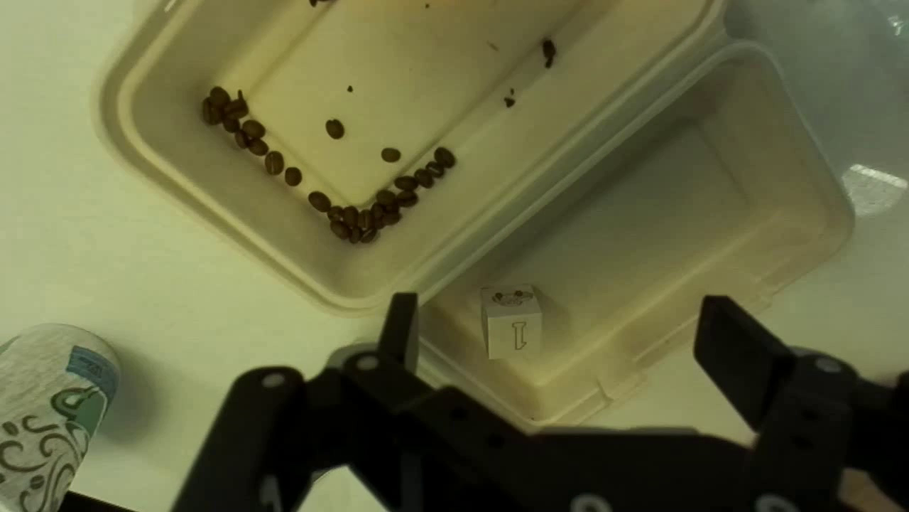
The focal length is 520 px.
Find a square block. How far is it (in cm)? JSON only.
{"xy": [513, 324], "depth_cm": 28.3}
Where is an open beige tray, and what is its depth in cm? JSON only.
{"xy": [638, 235], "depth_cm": 30.1}
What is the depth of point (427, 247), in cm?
26.0
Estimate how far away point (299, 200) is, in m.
0.274
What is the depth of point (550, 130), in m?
0.243
